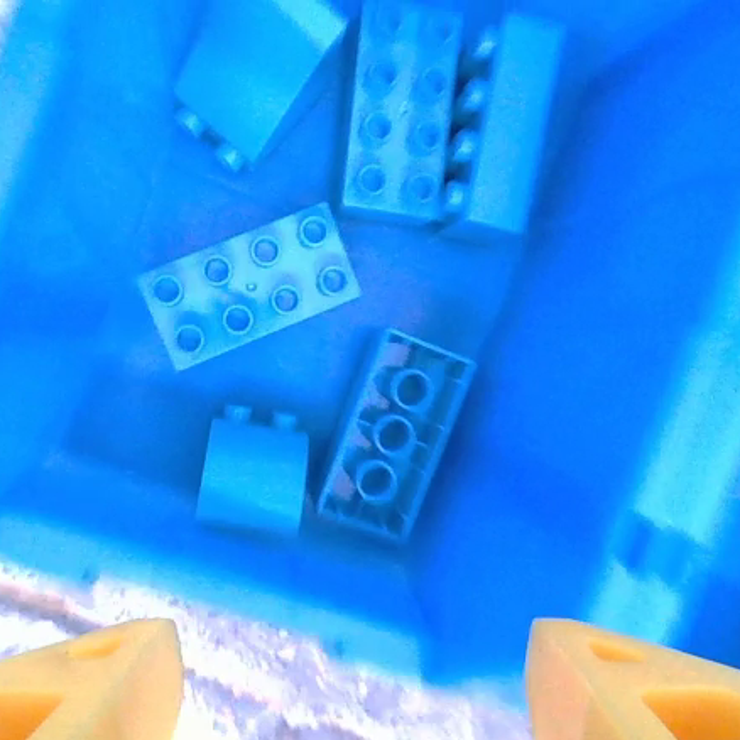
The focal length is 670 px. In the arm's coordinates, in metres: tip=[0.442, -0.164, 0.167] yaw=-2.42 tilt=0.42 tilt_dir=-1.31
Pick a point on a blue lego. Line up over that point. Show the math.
Blue lego: at (409, 41)
Spot straight below the gripper: (281, 496)
Error right in the image ≈ 0.042 m
Error up in the image ≈ 0.140 m
Image right, in the arm's axes = (cos(yaw), sin(yaw)) = (cos(-2.42), sin(-2.42)) = (-0.751, -0.661)
Image up, in the arm's axes = (-sin(yaw), cos(yaw)) = (0.661, -0.751)
Move = error right × image right + error up × image up = 0.042 × (-0.751, -0.661) + 0.140 × (0.661, -0.751) = (0.061, -0.133) m
Goal = tip + move = (0.442, -0.164) + (0.061, -0.133) = (0.503, -0.297) m
Length of the move = √(0.061² + (-0.133)²) = 0.146 m
Lined up already (within 0.02 m)? 0.146 ≥ 0.02, so no
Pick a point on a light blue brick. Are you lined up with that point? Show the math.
Light blue brick: at (409, 397)
Spot straight below the gripper: (281, 496)
Error right in the image ≈ 0.045 m
Error up in the image ≈ 0.028 m
Image right, in the arm's axes = (cos(yaw), sin(yaw)) = (cos(-2.42), sin(-2.42)) = (-0.751, -0.661)
Image up, in the arm's axes = (-sin(yaw), cos(yaw)) = (0.661, -0.751)
Move = error right × image right + error up × image up = 0.045 × (-0.751, -0.661) + 0.028 × (0.661, -0.751) = (-0.015, -0.051) m
Goal = tip + move = (0.442, -0.164) + (-0.015, -0.051) = (0.427, -0.215) m
Length of the move = √((-0.015)² + (-0.051)²) = 0.053 m
Lined up (within 0.02 m)? 0.053 ≥ 0.02, so no
